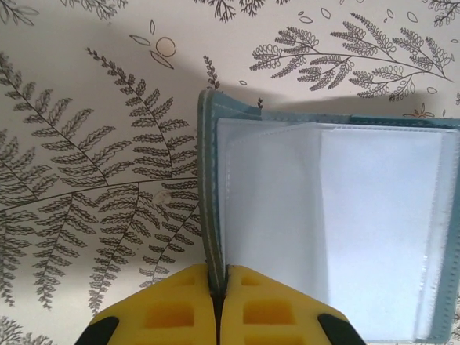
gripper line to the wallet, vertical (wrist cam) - up by 0.1 centimetres
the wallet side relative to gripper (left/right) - right
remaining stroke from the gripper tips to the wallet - 4.1 centimetres
